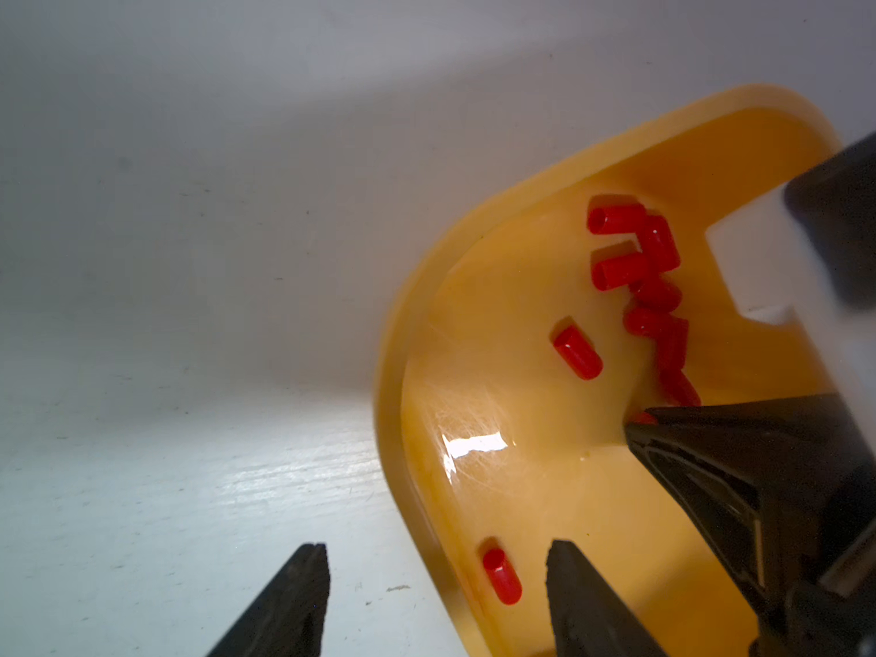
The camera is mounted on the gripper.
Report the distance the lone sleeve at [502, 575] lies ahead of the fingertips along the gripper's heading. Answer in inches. 1.9 in
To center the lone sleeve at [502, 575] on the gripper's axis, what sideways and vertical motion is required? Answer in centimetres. 2.6 cm right / 7.7 cm down
